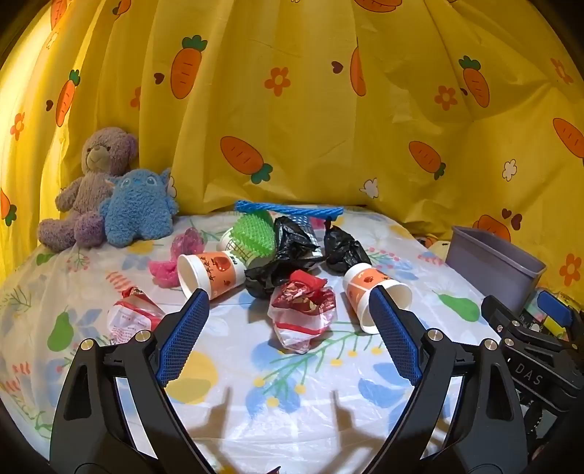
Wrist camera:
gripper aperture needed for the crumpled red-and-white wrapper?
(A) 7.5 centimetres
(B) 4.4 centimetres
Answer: A
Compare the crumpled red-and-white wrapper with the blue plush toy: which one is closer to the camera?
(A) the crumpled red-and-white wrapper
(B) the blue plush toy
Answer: A
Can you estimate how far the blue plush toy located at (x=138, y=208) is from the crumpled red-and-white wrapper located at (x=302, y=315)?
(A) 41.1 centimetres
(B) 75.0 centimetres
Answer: A
